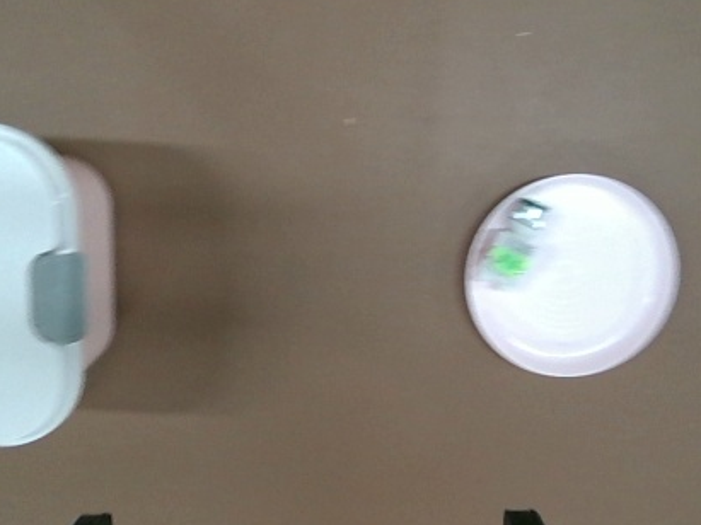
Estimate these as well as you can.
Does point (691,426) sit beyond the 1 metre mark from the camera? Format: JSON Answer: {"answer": false}
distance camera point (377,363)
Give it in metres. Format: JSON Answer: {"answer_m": 0.627}
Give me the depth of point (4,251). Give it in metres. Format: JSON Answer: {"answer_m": 0.465}
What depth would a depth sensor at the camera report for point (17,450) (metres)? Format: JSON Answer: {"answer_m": 0.654}
